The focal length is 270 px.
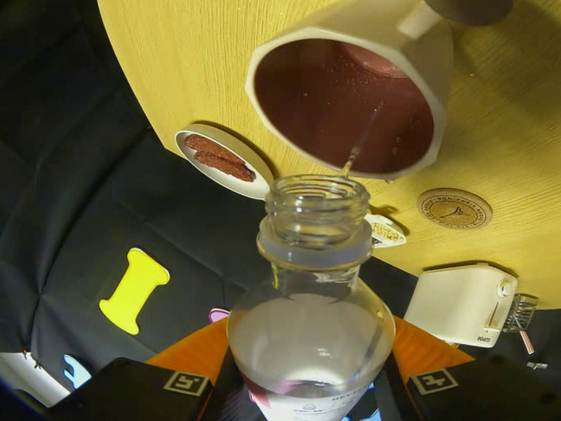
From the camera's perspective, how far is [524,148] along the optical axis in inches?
5.23

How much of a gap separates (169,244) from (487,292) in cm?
75.4

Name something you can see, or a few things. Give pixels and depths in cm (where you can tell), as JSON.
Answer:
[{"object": "bottle", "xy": [310, 325]}, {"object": "cup", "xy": [346, 103], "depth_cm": 13.0}]

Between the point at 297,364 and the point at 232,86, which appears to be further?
the point at 232,86

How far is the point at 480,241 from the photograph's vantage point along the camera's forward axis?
0.978 ft

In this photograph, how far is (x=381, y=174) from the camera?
0.369 ft

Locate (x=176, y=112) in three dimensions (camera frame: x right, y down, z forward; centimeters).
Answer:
(-17.3, -18.0, 38.0)

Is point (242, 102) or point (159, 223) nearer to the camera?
point (242, 102)

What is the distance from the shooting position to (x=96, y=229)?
0.73 meters

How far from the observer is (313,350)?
0.08 meters

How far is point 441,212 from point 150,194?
0.76 metres

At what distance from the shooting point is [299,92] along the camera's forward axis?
0.379 feet

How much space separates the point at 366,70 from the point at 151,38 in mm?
257

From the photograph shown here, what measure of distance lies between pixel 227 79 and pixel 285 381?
0.963ft

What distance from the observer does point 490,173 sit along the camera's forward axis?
183 mm

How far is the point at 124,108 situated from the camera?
2.311ft

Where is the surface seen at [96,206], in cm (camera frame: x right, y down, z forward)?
(-63.7, -1.4, 75.2)

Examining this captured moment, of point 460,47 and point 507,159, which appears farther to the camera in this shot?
point 507,159
